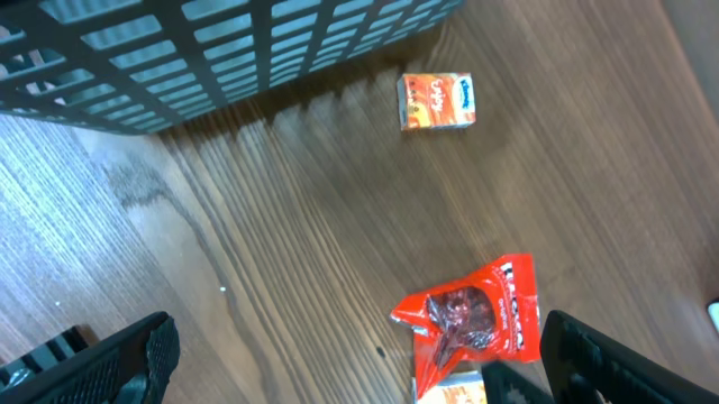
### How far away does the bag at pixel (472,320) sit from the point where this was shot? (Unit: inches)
Close to 13.5 in.

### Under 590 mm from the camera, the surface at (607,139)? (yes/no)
yes

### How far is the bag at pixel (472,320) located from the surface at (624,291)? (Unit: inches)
8.9 in or so.

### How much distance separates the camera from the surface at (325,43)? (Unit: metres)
Roughly 0.246 m from the viewpoint.

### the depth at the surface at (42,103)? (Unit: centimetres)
It's 16.4 cm away.

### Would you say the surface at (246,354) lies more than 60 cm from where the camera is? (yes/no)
no

